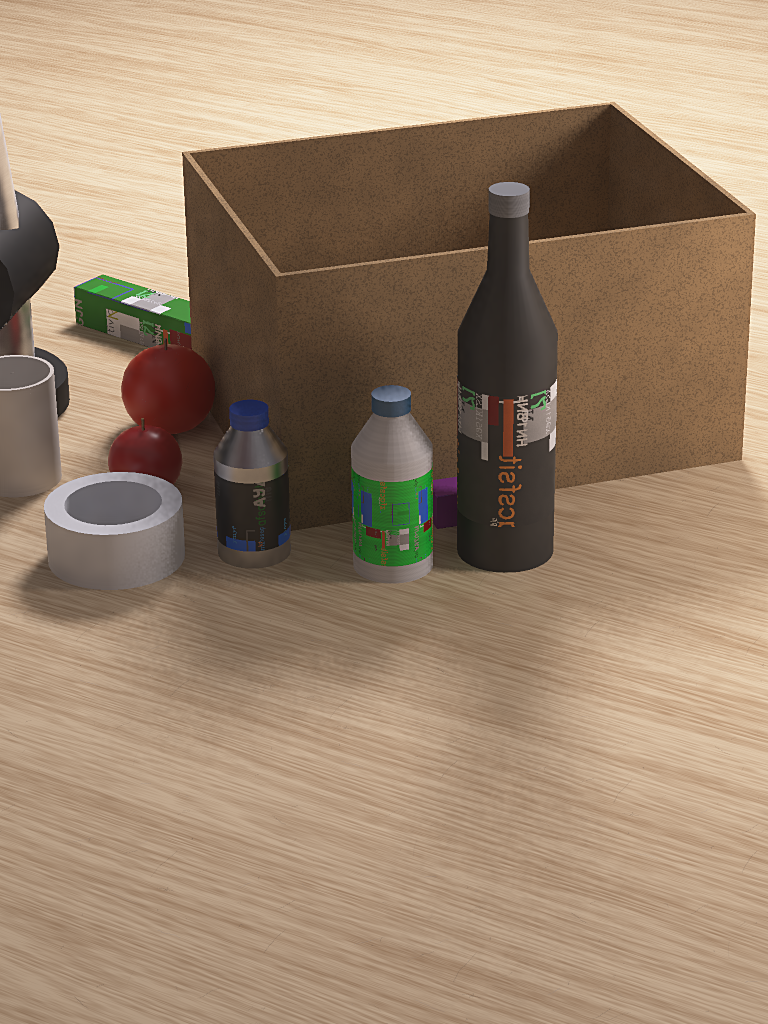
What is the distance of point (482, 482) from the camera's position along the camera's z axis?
199.5cm

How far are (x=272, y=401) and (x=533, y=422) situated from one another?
0.726ft

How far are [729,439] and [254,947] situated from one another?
29.99 inches

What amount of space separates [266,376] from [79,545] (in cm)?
20.6

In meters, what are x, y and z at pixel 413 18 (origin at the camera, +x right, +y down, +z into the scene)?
(0.038, -0.632, 3.342)

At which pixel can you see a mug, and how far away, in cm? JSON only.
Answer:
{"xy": [28, 427], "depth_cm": 212.4}

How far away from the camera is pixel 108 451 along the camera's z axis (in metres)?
2.224

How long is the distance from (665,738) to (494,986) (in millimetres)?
304

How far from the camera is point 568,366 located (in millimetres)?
2103

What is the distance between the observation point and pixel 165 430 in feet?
7.312

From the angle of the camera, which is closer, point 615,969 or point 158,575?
point 615,969

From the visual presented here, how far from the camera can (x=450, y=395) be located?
208.1 cm

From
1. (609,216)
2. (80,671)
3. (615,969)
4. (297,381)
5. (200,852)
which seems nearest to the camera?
(615,969)

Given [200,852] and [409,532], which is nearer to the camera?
[200,852]

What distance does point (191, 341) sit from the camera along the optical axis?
7.625 ft

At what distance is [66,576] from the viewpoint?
79.40 inches

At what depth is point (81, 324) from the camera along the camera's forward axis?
246.6cm

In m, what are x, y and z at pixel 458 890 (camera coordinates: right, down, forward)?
(0.047, 0.240, 1.653)
